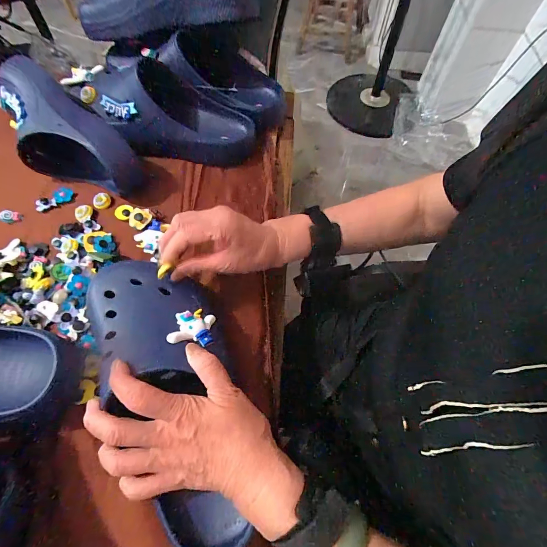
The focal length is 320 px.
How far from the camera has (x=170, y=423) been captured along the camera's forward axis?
0.251 metres

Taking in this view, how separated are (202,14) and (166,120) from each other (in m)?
0.148

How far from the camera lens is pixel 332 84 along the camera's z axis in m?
1.475

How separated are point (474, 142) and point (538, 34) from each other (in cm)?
36.6

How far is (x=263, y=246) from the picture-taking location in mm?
341

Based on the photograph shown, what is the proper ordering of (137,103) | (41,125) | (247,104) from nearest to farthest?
(41,125)
(137,103)
(247,104)

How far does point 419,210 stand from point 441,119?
4.083 ft

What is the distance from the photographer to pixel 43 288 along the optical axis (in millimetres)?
379

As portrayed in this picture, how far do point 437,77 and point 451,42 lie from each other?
0.509 feet

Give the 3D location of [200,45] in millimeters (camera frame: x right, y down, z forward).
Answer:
(-107, -335, 487)

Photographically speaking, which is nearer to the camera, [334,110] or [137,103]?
[137,103]

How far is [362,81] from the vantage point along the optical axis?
1.451 meters

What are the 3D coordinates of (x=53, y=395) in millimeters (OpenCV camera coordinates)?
(-223, 124, 329)

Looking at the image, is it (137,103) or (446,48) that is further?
(446,48)

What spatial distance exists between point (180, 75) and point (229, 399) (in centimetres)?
46.6

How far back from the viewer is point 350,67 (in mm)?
1515

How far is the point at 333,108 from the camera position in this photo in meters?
1.402

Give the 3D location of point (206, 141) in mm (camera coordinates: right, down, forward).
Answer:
(-100, -198, 495)

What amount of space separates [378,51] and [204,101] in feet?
4.717

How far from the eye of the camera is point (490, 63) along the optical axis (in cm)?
122.2

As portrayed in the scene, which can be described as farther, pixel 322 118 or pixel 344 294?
pixel 322 118

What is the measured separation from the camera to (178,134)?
1.583 feet

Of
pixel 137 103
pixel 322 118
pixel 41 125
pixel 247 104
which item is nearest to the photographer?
pixel 41 125
